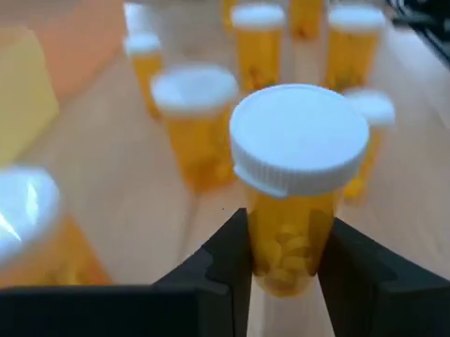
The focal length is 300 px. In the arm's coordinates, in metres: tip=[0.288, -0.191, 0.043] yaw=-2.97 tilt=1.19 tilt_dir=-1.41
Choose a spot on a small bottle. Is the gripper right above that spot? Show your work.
Small bottle: pixel (298, 132)
Going straight down, the gripper lands at: (276, 292)
Error right in the picture ≈ -0.004 m
Error up in the picture ≈ -0.024 m, after correcting for the viewing angle (in raw pixels, the point is above the landing spot)
Picture right, in the arm's axes = (cos(yaw), sin(yaw)) = (cos(-2.97), sin(-2.97)) = (-0.985, -0.171)
Picture up, in the arm's axes = (-sin(yaw), cos(yaw)) = (0.171, -0.985)
Move = error right × picture right + error up × picture up = -0.004 × (-0.985, -0.171) + (-0.024) × (0.171, -0.985) = (0.000, 0.024) m
Target = tip + move = (0.288, -0.191) + (0.000, 0.024) = (0.288, -0.167) m
Distance to move = √(0.000² + 0.024²) = 0.024 m
Lined up (within 0.02 m)? 0.024 ≥ 0.02, so no
